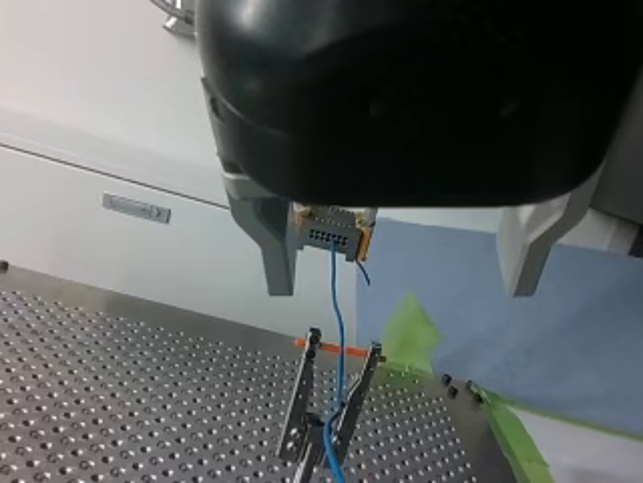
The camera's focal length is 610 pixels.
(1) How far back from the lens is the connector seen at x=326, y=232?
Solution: about 0.441 meters
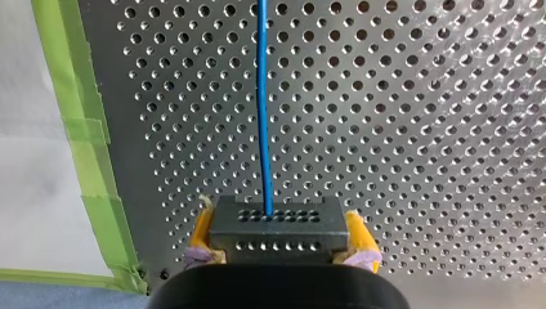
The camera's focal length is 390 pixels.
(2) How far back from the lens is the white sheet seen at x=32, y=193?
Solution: about 0.425 meters
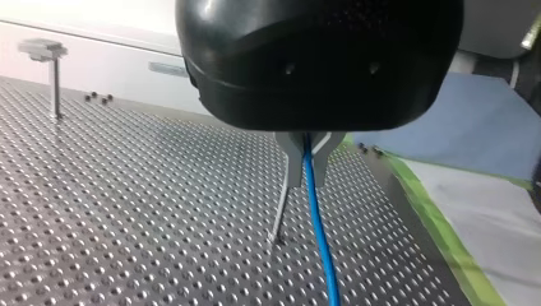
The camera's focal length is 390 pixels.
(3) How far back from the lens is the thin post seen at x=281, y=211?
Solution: about 0.402 meters
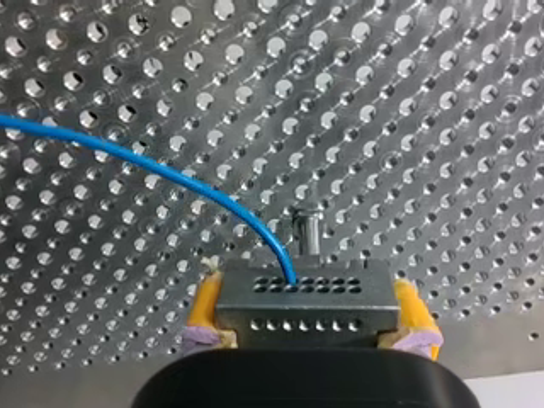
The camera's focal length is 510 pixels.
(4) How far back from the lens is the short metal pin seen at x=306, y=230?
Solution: about 0.281 meters
